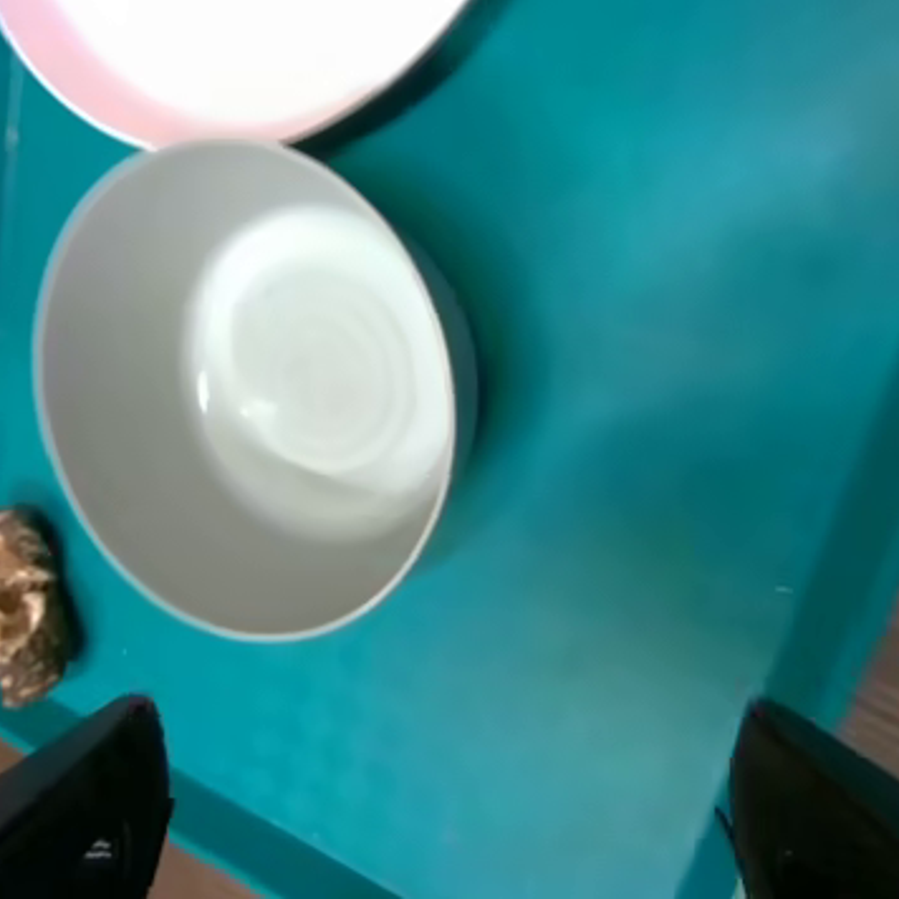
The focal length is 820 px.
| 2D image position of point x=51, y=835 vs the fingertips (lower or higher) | Lower. |
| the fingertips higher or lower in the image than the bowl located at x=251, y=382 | Lower. |
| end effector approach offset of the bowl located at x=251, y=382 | 15 centimeters. |
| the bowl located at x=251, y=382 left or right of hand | Left. |
